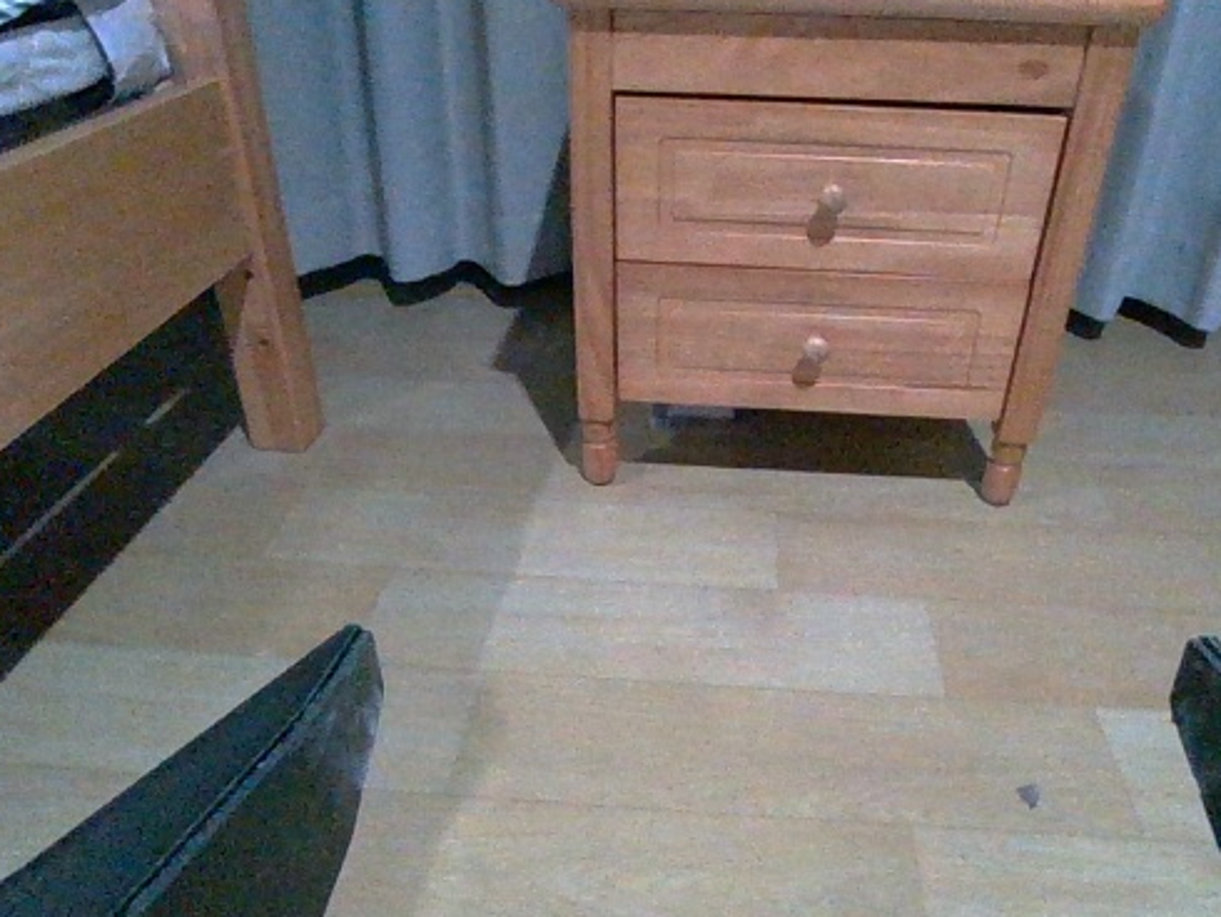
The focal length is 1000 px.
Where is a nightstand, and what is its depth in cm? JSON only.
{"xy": [843, 143], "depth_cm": 82.1}
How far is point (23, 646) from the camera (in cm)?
79.3
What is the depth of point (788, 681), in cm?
80.3
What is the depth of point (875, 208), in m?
0.841
